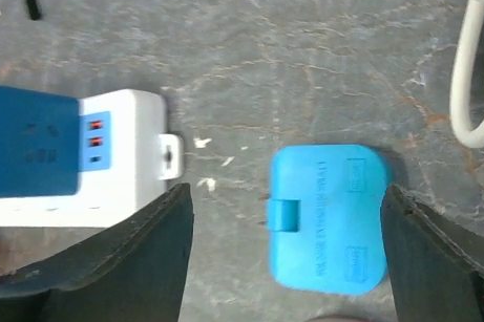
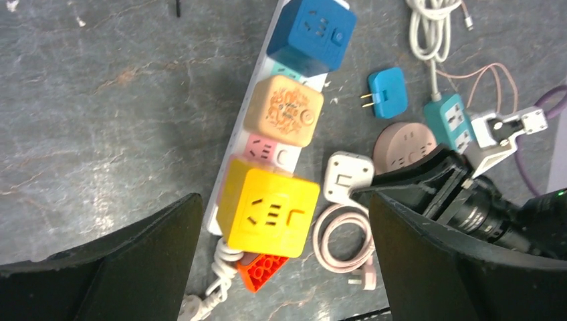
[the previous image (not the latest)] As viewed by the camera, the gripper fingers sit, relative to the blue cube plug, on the right.
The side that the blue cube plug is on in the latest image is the right.
